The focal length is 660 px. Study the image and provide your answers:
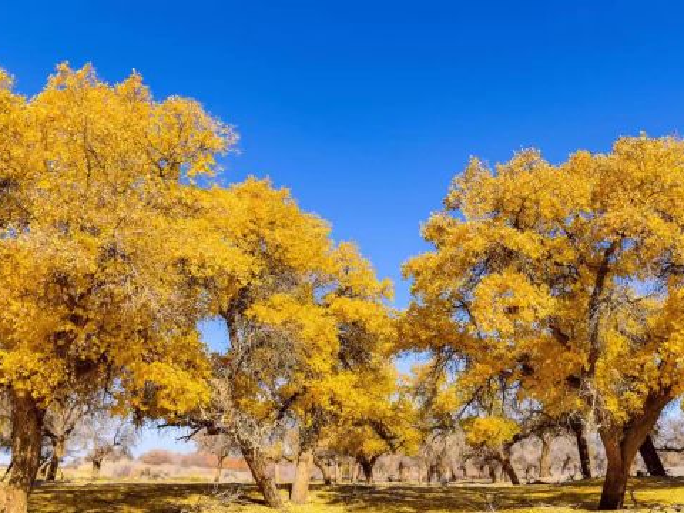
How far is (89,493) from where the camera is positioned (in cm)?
2800

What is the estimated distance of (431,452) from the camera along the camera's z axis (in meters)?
48.4

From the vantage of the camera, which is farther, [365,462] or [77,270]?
[365,462]

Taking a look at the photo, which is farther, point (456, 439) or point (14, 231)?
point (456, 439)

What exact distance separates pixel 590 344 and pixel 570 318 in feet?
2.98

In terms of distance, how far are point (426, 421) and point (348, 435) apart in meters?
5.09

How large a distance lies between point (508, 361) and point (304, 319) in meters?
7.60

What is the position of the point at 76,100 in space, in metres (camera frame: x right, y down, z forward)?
(-7.18, -4.22, 18.28)

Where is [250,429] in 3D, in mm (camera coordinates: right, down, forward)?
(-2880, 5446, 20996)

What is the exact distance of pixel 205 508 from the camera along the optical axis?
69.8 feet

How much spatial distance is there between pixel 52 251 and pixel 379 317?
48.6ft

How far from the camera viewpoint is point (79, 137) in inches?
678

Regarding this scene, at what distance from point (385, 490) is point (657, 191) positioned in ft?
68.6

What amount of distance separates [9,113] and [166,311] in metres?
5.88

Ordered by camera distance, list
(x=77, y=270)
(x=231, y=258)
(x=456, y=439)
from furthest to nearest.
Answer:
(x=456, y=439) → (x=231, y=258) → (x=77, y=270)

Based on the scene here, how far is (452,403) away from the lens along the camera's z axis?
109ft

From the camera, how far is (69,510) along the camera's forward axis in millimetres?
21541

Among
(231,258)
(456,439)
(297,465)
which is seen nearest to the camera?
(231,258)

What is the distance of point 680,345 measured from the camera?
47.9 ft

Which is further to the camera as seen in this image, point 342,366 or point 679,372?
point 342,366

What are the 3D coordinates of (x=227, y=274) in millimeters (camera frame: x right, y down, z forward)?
(-3569, 557, 20871)

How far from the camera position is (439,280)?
18348 millimetres

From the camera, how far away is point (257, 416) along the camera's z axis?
73.3 ft
